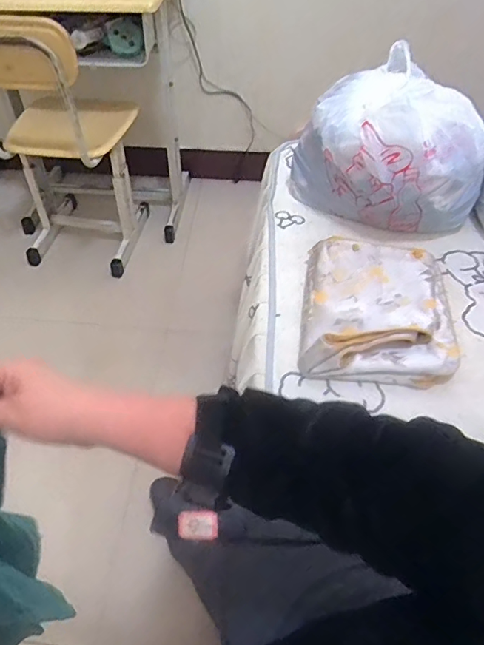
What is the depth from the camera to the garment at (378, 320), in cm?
78.6
